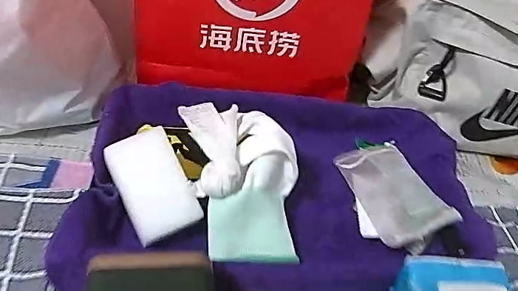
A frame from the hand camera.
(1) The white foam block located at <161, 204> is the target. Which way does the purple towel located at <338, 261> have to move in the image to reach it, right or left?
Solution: left
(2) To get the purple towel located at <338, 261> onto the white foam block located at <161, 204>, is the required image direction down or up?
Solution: up
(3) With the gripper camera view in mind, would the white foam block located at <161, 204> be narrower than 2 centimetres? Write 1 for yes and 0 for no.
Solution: 0
